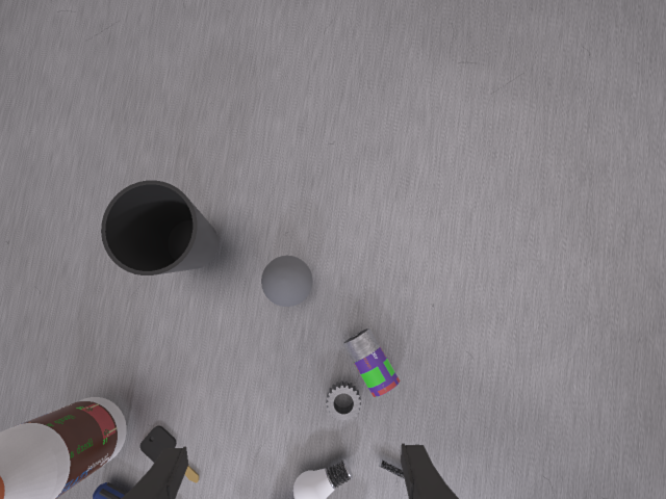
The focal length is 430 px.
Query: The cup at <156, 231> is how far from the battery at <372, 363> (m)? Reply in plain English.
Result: Around 0.210 metres, point to point.
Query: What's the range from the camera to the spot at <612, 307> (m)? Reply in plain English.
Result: Maybe 0.373 metres.
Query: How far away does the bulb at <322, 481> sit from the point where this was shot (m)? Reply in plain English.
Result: Maybe 0.340 metres.
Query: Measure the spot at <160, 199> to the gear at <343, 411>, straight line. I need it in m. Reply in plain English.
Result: approx 0.225 metres
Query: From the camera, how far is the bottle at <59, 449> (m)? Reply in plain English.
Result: It's roughly 0.286 metres from the lens.
